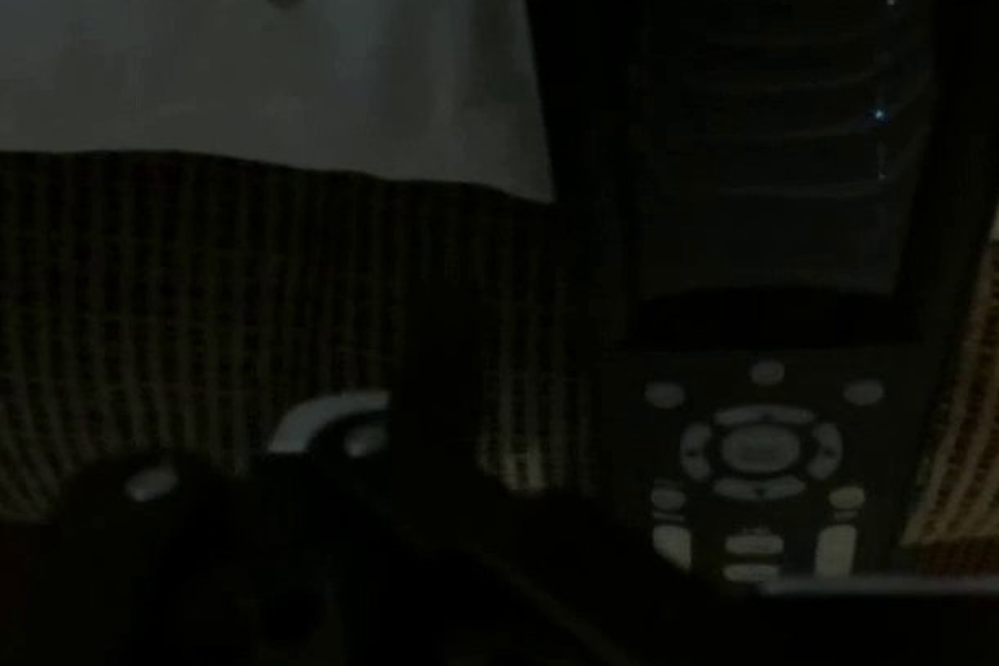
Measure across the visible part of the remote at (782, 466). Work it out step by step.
Physical size ≈ 5.4 cm
Edge pixels: (606, 471), (915, 463)
Apparent size = √((915 - 606)² + (471 - 463)²) = 309 px
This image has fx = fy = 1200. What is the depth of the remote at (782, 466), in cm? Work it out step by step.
Distance from the camera = focal length · physical size / apparent size = 1200 · 5.4 / 309 = 21.0 cm
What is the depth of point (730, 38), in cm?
14.6
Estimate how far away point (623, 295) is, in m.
0.180
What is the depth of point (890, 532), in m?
0.225
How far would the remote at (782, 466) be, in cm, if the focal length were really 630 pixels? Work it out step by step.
Distance from the camera = focal length · physical size / apparent size = 630 · 5.4 / 309 = 11.0 cm
